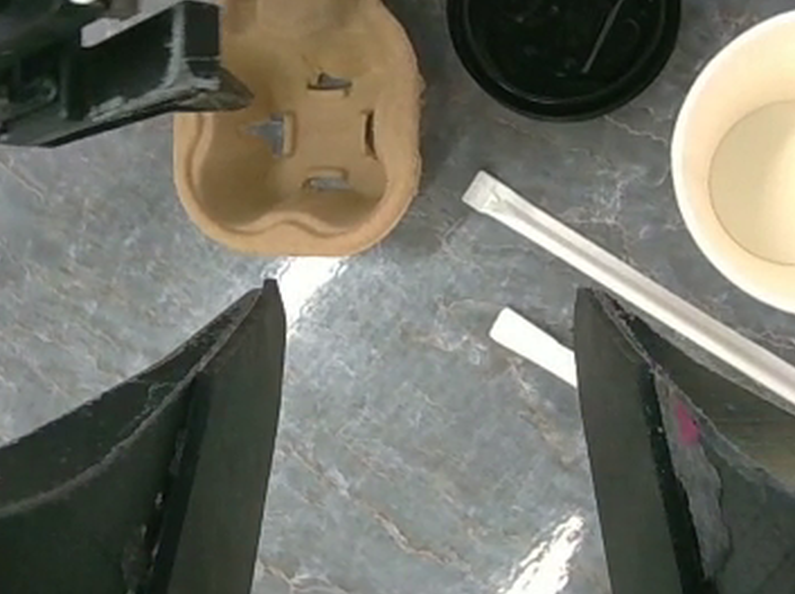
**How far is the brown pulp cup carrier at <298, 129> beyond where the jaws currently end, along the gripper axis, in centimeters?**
Around 19.7 cm forward.

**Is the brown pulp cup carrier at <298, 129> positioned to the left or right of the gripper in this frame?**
It's left for the brown pulp cup carrier at <298, 129>.

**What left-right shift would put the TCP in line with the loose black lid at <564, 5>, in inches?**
My estimate is 2.1 in to the right.

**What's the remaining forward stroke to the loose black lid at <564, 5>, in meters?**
About 0.207 m along the axis.

